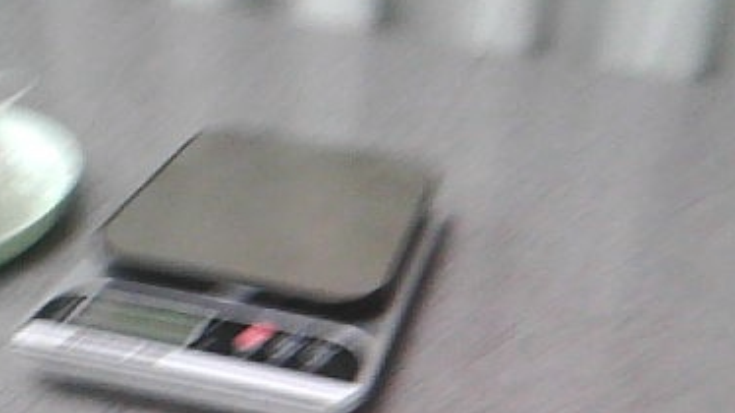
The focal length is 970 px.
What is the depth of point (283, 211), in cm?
46.3
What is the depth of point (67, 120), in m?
0.619
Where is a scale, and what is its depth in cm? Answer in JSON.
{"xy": [248, 288], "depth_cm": 41.2}
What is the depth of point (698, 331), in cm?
46.3
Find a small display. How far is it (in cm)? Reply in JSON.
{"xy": [109, 313], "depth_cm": 40.8}
